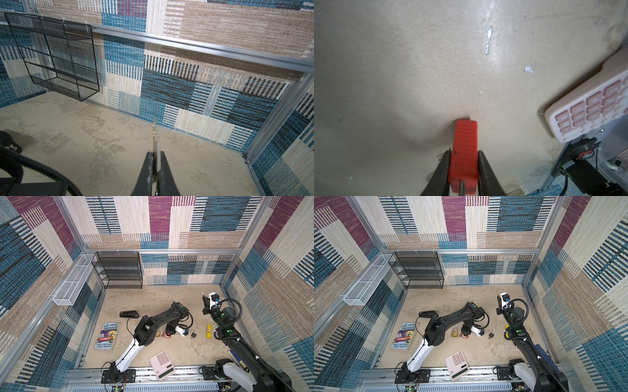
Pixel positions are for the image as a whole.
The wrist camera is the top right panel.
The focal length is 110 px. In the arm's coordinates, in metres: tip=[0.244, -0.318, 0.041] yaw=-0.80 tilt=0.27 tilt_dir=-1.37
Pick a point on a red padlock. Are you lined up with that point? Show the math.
Red padlock: pixel (465, 135)
Going straight down, the gripper lands at: (463, 158)
Error right in the image ~ 0.003 m
Error up in the image ~ 0.013 m
Image right, in the arm's axes = (cos(yaw), sin(yaw)) = (cos(-0.80), sin(-0.80)) = (0.697, -0.717)
Image up, in the arm's axes = (-sin(yaw), cos(yaw)) = (0.717, 0.697)
Move = error right * image right + error up * image up = 0.003 * (0.697, -0.717) + 0.013 * (0.717, 0.697) = (0.011, 0.007) m
Target = tip + move = (0.244, -0.318) + (0.011, 0.007) = (0.255, -0.311) m
Length of the move = sqrt(0.011**2 + 0.007**2) = 0.013 m
Lined up (within 0.02 m)? 0.013 < 0.02, so yes
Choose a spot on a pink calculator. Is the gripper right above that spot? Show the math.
Pink calculator: pixel (589, 108)
Going straight down, the gripper lands at: (463, 158)
Error right in the image ~ 0.155 m
Error up in the image ~ 0.009 m
Image right, in the arm's axes = (cos(yaw), sin(yaw)) = (cos(-0.80), sin(-0.80)) = (0.697, -0.717)
Image up, in the arm's axes = (-sin(yaw), cos(yaw)) = (0.717, 0.697)
Move = error right * image right + error up * image up = 0.155 * (0.697, -0.717) + 0.009 * (0.717, 0.697) = (0.114, -0.105) m
Target = tip + move = (0.244, -0.318) + (0.114, -0.105) = (0.358, -0.423) m
Length of the move = sqrt(0.114**2 + (-0.105)**2) = 0.155 m
Lined up (within 0.02 m)? 0.155 >= 0.02, so no
